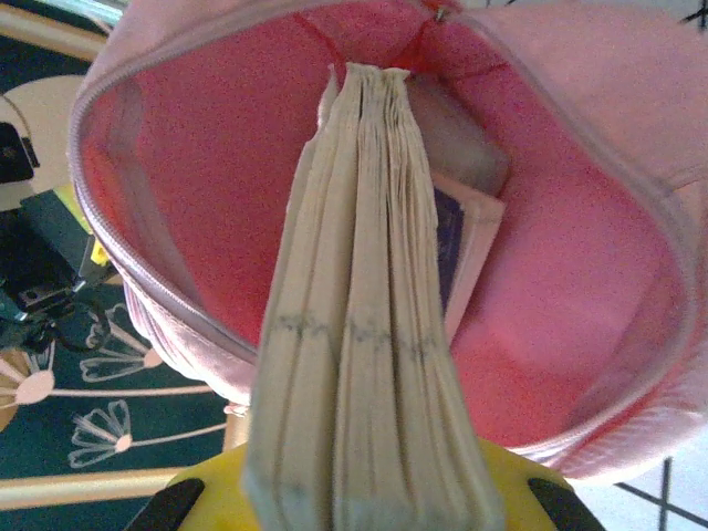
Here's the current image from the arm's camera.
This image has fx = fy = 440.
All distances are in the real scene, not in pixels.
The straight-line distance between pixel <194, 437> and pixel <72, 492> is 18.8 centimeters.
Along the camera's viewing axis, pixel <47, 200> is 27.0 centimeters out.
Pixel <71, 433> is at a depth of 68.4 centimeters.
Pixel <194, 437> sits 76.8 centimeters from the camera.
